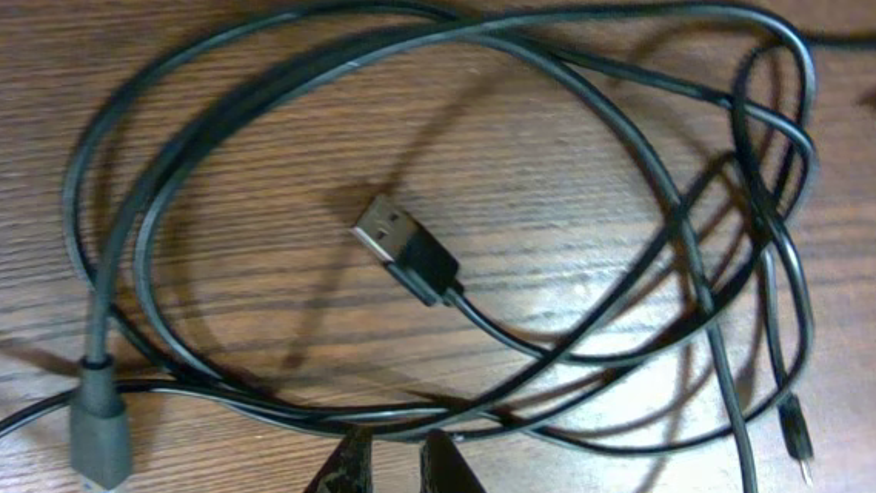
- In the image seen by the wrist camera, must the arm shift upward or downward to aim at the silver connector near (384, 228)?
- Up
- In the image seen by the wrist camera, must the arm shift upward or downward to aim at the USB plug near (417, 261)?
- Up
- how far in front of the tool tip is the USB plug near (417, 261), along the approach
In centimeters, please.
- 4.5 cm
